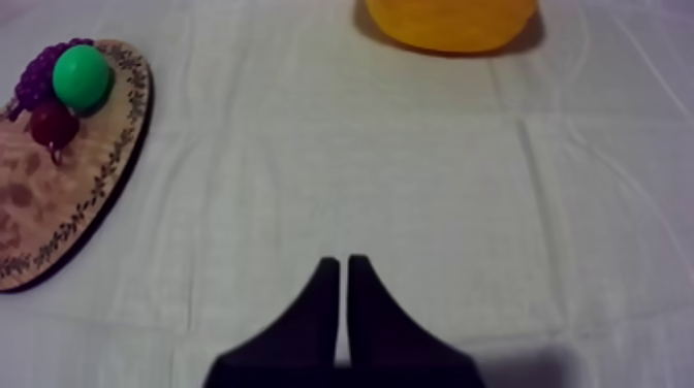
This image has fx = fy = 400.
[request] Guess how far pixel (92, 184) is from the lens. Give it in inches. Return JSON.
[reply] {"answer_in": 11}
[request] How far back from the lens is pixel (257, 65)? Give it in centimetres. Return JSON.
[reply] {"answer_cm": 34}
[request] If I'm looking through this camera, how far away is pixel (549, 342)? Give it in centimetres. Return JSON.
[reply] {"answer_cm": 21}
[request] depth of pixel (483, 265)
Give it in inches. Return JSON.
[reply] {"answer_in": 9}
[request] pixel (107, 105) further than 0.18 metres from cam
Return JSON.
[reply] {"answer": true}
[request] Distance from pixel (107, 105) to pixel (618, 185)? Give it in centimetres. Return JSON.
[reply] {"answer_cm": 46}
